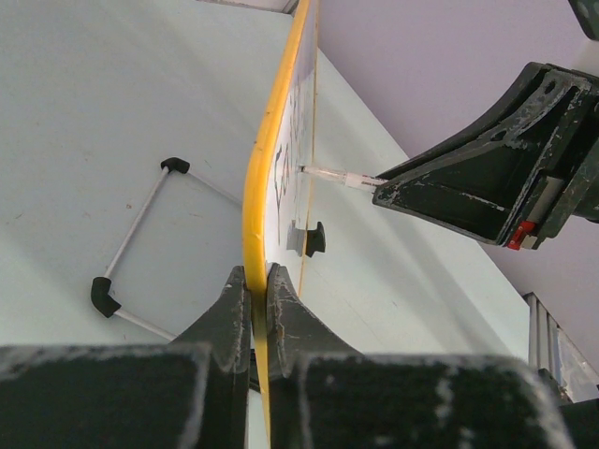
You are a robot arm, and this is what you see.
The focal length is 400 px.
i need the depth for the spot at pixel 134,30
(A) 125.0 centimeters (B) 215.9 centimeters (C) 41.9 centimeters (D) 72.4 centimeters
C
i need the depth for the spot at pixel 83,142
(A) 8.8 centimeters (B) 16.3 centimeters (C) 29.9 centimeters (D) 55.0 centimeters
C
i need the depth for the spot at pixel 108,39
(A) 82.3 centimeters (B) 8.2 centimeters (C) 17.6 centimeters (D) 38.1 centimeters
D
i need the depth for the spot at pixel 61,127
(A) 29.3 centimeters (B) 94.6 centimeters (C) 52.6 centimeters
A
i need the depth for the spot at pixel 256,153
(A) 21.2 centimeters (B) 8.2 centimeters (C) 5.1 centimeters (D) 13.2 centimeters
D
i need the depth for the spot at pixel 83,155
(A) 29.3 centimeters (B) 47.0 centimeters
A
